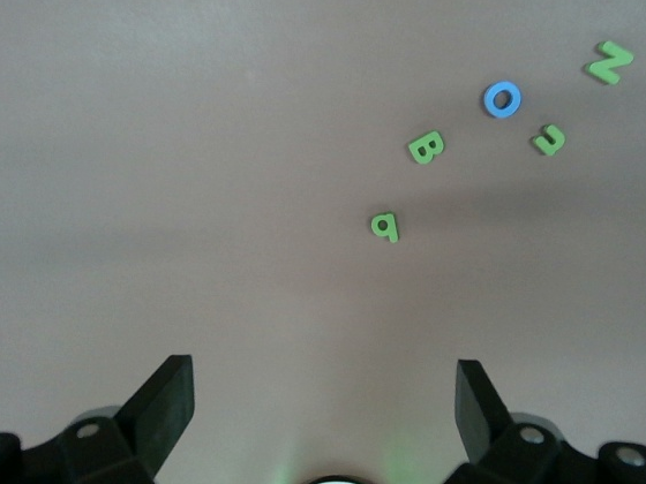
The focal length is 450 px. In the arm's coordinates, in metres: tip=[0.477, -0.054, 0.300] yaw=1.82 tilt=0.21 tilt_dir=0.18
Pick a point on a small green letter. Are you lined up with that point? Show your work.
Small green letter: at (427, 146)
Going straight down, the gripper lands at: (347, 186)
Gap right in the image ~ 0.079 m
Gap up in the image ~ 0.041 m
Image right, in the arm's axes = (cos(yaw), sin(yaw)) = (cos(1.82), sin(1.82)) = (-0.247, 0.969)
Image up, in the arm's axes = (-sin(yaw), cos(yaw)) = (-0.969, -0.247)
Move = gap right * image right + gap up * image up = 0.079 * (-0.247, 0.969) + 0.041 * (-0.969, -0.247) = (-0.059, 0.066) m
Goal = tip + move = (0.477, -0.054) + (-0.059, 0.066) = (0.418, 0.012) m
Length of the move = sqrt((-0.059)**2 + 0.066**2) = 0.089 m
Lined up (within 0.02 m)? 0.089 >= 0.02, so no
